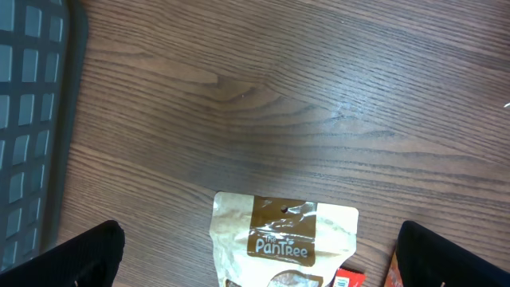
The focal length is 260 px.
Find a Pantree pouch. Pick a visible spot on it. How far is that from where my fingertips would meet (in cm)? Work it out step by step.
Where the fingertips would meet: at (253, 235), depth ≈ 9.5 cm
Pantree pouch: at (284, 239), depth ≈ 27.1 cm
Ahead = object depth - fingertip depth = 27.1 - 9.5 = 17.6 cm
Right of the fingertips ≈ 3.0 cm
Down from the fingertips ≈ 6.6 cm
Straight-line distance = sqrt(ahead^2 + right^2 + down^2) = sqrt(17.6^2 + 3.0^2 + 6.6^2) = 19.0 cm
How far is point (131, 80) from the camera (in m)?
0.278
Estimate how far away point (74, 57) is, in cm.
26.3
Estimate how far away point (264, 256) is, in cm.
26.8
